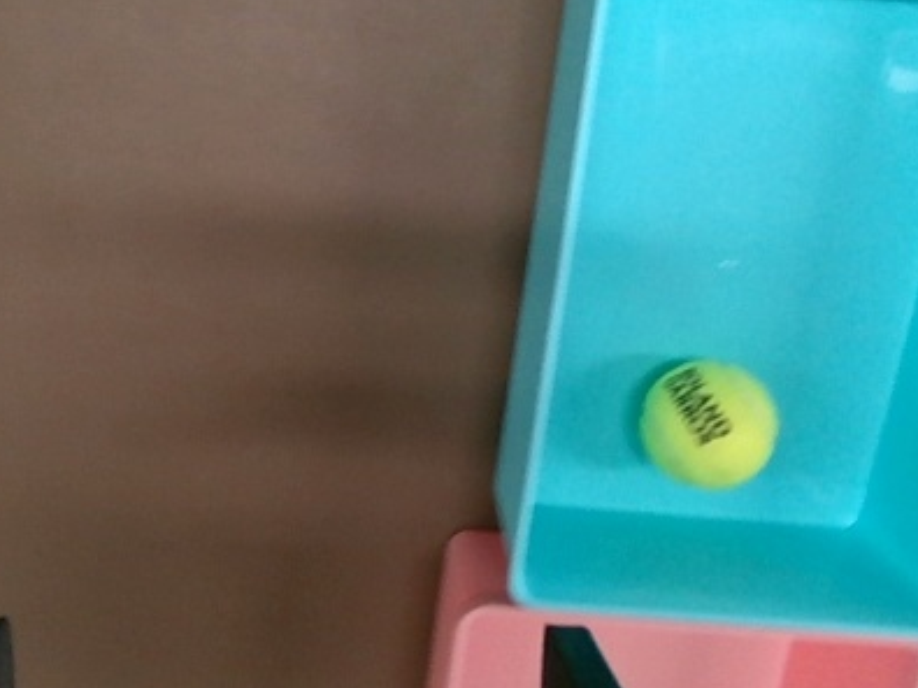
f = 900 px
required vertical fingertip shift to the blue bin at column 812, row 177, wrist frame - up 4 in
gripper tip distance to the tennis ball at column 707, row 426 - 14 in
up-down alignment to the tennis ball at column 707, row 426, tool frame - down 1 in
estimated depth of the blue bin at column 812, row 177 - 19 in
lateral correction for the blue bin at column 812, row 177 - right
